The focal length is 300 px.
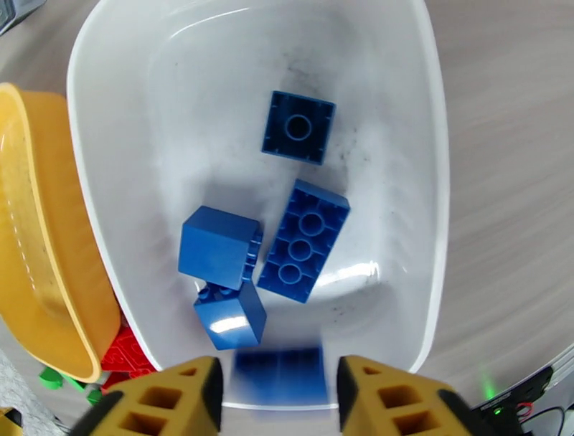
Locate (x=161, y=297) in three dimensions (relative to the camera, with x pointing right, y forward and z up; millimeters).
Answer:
(-76, 170, -46)

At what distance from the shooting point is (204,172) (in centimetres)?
17.7

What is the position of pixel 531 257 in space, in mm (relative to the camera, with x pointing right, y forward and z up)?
(196, 175, -28)

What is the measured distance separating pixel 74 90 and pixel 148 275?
111 millimetres

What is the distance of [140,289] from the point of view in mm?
152

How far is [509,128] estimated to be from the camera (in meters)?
0.148

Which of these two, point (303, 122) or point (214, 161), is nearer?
point (303, 122)

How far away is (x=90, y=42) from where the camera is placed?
99 mm

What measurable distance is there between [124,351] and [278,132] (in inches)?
8.68

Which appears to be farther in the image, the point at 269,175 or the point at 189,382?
the point at 269,175

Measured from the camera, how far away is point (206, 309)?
17.3 centimetres

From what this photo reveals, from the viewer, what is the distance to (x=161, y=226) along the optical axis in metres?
0.179

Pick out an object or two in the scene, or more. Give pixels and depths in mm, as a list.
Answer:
- blurred blue brick [280, 379]: 172 mm
- white tray [430, 214]: 116 mm

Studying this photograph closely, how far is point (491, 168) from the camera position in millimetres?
159

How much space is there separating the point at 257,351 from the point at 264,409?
46 millimetres

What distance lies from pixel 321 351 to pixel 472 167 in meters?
0.155

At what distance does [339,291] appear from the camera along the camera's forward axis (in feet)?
0.640

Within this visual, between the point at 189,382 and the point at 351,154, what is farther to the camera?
the point at 351,154
